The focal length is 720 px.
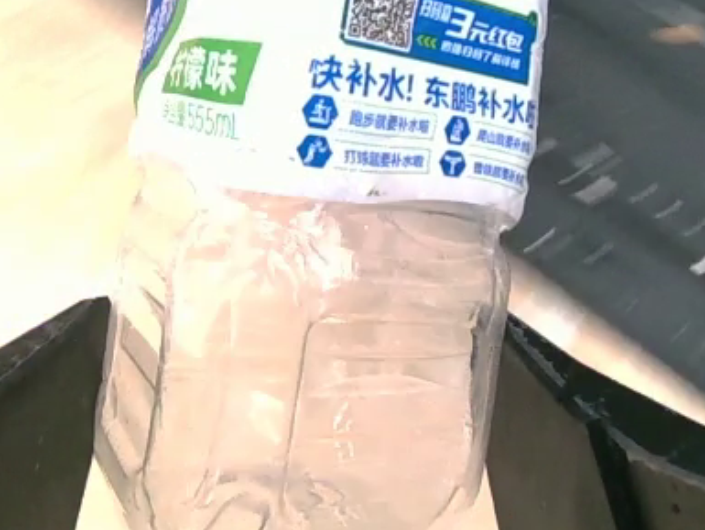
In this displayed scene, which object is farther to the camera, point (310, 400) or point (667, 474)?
point (310, 400)

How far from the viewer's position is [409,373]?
108mm

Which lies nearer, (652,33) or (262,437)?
(262,437)

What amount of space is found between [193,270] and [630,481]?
0.061 metres

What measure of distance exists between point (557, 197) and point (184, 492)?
17.8 centimetres

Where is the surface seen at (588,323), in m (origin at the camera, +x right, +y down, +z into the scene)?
(0.082, 0.020, 0.252)

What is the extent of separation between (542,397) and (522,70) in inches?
1.88

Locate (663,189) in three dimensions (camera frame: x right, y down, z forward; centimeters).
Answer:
(10.4, -2.5, 23.9)

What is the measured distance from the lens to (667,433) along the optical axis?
0.084m

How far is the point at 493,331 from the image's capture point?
115 mm

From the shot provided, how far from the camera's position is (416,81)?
0.096m

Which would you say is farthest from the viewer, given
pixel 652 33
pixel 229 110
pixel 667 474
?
pixel 652 33

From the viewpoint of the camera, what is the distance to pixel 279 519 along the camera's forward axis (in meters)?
0.108

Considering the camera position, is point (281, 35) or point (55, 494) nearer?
point (281, 35)

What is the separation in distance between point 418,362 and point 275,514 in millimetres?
31

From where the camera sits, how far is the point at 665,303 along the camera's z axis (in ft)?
0.806

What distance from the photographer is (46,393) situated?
109 mm

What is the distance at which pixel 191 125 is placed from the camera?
100 millimetres

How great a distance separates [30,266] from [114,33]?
101 mm

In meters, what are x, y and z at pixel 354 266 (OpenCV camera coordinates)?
(0.000, 0.000, 0.098)

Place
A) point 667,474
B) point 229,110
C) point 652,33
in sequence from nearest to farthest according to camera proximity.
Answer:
point 667,474, point 229,110, point 652,33

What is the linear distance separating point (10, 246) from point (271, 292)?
0.233 meters

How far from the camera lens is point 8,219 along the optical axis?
0.951 feet
